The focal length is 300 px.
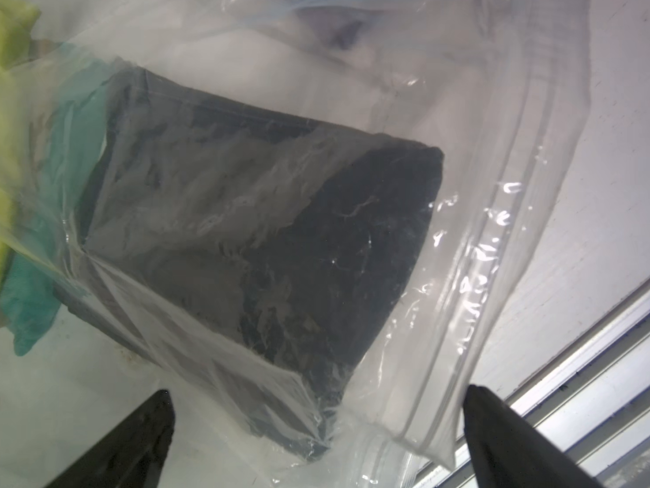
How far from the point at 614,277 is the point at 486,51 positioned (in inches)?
6.34

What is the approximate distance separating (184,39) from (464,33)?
0.234 metres

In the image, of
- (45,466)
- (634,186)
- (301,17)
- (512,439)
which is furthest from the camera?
(45,466)

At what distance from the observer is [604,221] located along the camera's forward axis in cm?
18.9

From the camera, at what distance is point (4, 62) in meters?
0.217

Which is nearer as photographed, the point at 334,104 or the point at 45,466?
the point at 334,104

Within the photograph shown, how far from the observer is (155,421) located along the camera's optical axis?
0.282ft

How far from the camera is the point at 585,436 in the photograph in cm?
19.5

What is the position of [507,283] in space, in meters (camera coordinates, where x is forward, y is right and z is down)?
(0.203, 0.124, 0.025)

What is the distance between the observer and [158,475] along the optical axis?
89mm

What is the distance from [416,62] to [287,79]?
0.100 metres

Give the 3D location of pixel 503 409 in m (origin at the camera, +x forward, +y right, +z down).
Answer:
(0.082, 0.049, 0.042)

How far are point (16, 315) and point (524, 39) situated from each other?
478 mm

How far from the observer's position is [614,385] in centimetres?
19.0

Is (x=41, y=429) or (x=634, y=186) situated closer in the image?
(x=634, y=186)

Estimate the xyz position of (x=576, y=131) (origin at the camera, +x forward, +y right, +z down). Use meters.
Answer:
(0.191, 0.162, -0.068)

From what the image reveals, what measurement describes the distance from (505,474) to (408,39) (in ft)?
0.786

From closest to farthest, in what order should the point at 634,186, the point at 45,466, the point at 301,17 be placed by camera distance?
the point at 634,186 < the point at 301,17 < the point at 45,466

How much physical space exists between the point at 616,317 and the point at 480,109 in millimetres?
152

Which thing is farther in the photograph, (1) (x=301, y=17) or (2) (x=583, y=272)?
(1) (x=301, y=17)

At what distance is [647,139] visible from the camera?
7.17 inches

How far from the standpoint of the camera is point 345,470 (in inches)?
9.13

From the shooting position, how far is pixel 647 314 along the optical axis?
0.185 metres
